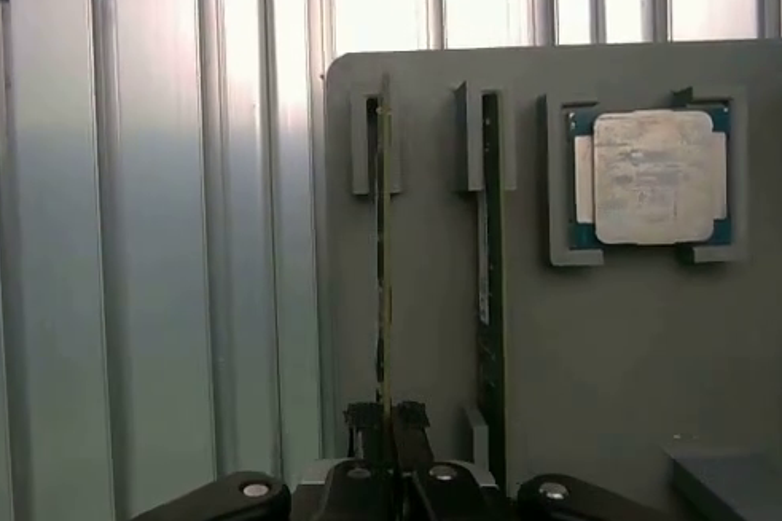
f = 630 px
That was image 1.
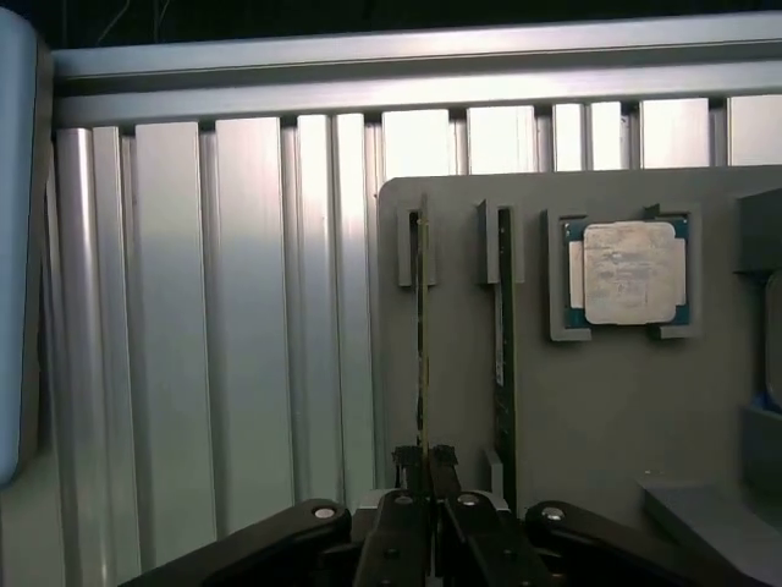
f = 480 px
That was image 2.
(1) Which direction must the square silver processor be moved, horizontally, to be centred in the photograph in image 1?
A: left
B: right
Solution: A
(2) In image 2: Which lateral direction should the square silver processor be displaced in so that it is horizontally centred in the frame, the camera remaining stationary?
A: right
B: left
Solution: B
